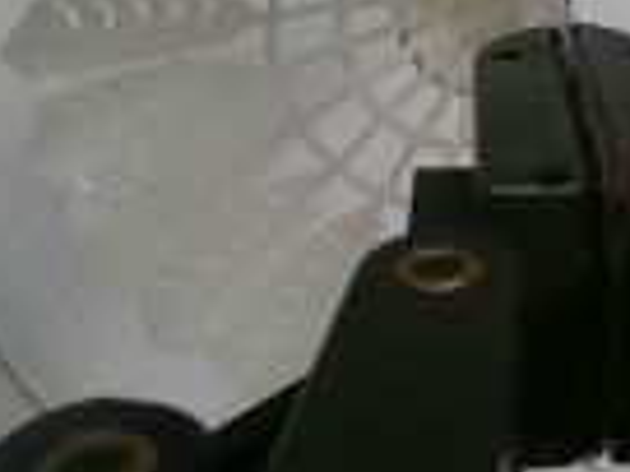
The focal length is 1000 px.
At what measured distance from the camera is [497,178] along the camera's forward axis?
8.7cm

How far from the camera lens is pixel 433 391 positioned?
0.213 feet

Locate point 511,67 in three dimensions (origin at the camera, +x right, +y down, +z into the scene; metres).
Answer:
(0.023, -0.020, 0.113)

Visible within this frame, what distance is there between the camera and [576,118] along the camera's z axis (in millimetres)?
98

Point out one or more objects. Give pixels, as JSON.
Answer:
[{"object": "held shuttlecock", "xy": [270, 85]}]

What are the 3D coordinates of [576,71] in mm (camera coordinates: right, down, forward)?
(31, -19, 113)

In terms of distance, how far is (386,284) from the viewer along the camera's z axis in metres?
0.077

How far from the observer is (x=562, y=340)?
8.6 centimetres

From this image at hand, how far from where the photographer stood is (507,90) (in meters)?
0.104

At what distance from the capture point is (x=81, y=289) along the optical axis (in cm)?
20.4

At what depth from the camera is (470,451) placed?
0.060 metres
